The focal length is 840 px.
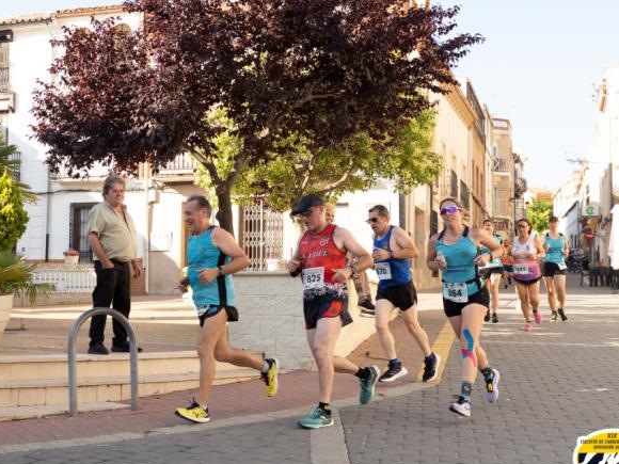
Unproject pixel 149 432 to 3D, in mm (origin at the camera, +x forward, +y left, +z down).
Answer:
(5976, 1137, 1430)

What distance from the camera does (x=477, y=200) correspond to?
160 ft

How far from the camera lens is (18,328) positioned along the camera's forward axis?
36.9 feet

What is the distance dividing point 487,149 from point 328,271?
5352cm

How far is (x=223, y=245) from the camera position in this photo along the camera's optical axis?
6.33m

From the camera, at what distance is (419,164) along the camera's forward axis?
15.8m

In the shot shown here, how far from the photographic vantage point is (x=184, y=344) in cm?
945

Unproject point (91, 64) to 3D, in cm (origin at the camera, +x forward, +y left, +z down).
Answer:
(1094, 283, -217)

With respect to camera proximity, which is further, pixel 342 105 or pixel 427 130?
pixel 427 130

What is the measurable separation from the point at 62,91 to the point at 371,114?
4.43 meters

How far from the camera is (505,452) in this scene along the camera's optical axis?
5309mm

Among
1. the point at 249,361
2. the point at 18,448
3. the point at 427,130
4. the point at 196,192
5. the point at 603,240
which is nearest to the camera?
the point at 18,448

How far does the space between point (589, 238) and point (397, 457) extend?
55.1 meters

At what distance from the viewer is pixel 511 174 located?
7436cm

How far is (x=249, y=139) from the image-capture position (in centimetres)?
1087

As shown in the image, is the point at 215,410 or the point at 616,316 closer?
the point at 215,410

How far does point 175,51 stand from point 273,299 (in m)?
3.28

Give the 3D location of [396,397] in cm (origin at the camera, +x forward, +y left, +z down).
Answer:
(752, -78, 148)

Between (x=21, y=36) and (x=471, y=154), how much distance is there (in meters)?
24.8

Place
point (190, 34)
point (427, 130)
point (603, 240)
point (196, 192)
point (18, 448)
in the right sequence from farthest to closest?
point (603, 240) → point (196, 192) → point (427, 130) → point (190, 34) → point (18, 448)

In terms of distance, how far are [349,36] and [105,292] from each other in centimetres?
434

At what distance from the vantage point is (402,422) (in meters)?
6.34

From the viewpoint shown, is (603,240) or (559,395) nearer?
(559,395)
